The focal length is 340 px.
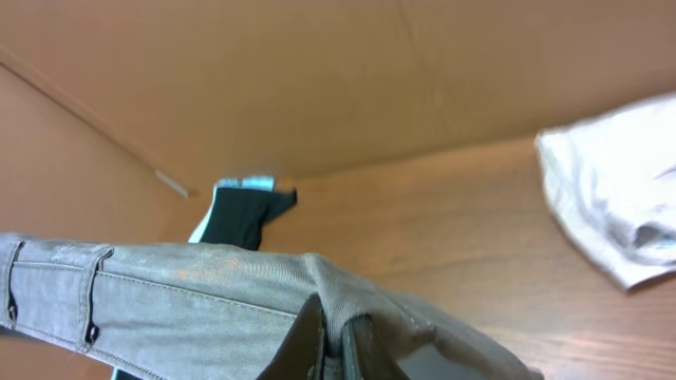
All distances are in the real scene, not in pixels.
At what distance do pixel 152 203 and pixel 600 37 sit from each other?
118.6 centimetres

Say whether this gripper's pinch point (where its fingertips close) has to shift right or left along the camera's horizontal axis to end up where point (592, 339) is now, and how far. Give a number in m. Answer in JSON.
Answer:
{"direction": "right", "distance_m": 0.343}

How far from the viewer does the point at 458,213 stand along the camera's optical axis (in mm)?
658

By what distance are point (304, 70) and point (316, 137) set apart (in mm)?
188

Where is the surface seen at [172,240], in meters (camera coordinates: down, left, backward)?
(0.161, 0.505, -1.064)

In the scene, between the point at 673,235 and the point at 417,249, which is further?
the point at 417,249

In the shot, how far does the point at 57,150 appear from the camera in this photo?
86.6cm

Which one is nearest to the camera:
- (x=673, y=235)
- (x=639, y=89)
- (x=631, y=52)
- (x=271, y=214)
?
(x=673, y=235)

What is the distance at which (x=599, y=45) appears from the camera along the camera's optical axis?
20.59 inches

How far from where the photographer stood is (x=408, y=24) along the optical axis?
21.63 inches

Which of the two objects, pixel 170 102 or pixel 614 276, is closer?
pixel 614 276

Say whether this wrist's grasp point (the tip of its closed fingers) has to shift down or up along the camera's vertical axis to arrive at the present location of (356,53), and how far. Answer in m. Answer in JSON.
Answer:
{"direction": "up", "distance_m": 0.276}

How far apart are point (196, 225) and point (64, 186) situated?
34.6 centimetres

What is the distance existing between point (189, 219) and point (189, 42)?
0.607 metres

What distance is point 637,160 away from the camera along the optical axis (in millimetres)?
501

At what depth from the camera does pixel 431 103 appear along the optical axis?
671 mm

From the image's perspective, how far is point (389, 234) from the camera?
70.5cm

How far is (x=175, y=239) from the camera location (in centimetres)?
106.3

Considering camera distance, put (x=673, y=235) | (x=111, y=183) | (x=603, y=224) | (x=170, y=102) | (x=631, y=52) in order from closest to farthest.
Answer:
(x=673, y=235), (x=603, y=224), (x=631, y=52), (x=170, y=102), (x=111, y=183)

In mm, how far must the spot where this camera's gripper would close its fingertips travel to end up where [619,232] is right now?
522

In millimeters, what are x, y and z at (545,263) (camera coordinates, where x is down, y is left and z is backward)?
(118, -330, -533)

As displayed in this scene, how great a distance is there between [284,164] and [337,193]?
179mm

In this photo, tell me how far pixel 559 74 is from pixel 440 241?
0.350 metres

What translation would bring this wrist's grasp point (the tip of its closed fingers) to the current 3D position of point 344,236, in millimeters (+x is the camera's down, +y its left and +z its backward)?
(72, -22, -662)

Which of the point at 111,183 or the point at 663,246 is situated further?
the point at 111,183

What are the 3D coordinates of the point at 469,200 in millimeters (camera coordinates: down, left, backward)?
(23, -262, -666)

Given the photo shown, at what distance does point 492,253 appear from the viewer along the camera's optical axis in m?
0.582
